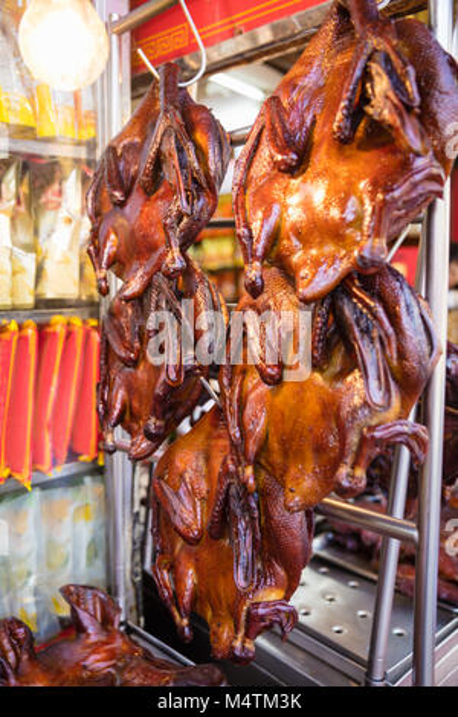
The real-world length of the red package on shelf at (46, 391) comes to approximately 0.8 feet.
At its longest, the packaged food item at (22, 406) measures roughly 0.8 feet.
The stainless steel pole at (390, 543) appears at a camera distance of 3.2 feet.
